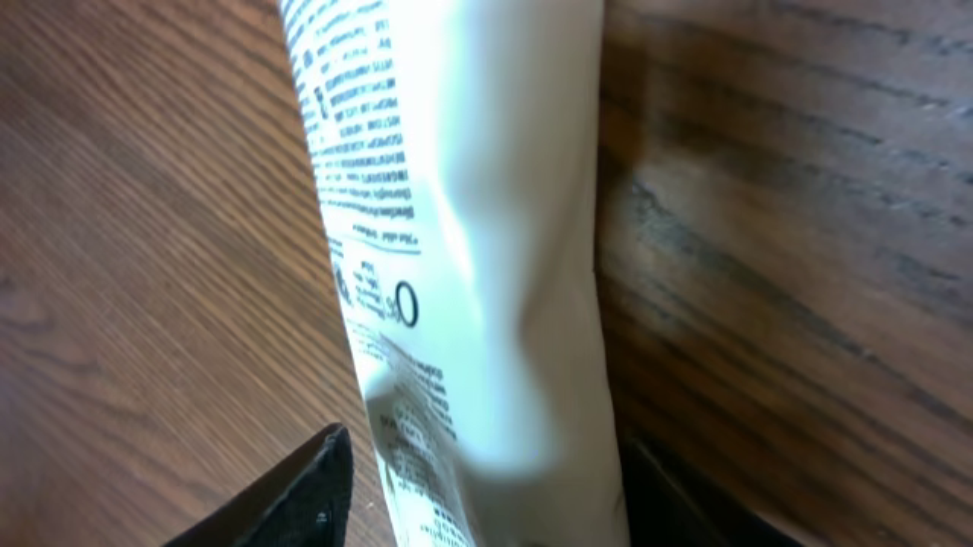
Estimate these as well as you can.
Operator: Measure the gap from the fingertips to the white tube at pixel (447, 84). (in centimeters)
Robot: 6.7cm
